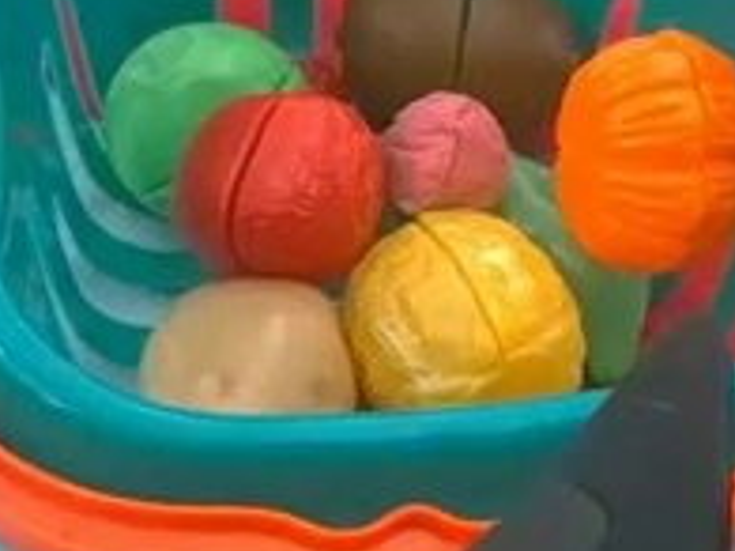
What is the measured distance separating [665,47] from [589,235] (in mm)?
44

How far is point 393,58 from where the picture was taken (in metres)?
0.326

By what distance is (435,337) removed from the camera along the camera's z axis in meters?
0.249

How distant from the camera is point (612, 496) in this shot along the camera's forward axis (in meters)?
0.072

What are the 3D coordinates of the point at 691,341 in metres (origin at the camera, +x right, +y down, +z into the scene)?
(0.027, 0.006, 0.100)

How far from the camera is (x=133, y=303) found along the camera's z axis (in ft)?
0.966

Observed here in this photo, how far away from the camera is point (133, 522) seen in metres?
0.168

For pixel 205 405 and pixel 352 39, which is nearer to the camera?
pixel 205 405

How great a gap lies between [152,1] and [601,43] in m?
0.120

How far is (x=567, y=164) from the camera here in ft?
0.865

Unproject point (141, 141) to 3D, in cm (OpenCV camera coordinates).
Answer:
(-5.1, -3.2, 29.9)

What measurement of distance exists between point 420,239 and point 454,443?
100mm

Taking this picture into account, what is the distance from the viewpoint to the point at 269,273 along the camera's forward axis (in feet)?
0.860

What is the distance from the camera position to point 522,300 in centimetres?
25.0

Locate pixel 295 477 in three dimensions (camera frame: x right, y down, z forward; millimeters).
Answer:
(-8, 26, 168)

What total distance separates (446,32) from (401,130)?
53mm

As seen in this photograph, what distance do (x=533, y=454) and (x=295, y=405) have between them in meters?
0.082

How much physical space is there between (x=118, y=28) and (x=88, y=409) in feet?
0.607

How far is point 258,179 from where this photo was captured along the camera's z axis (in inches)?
10.14
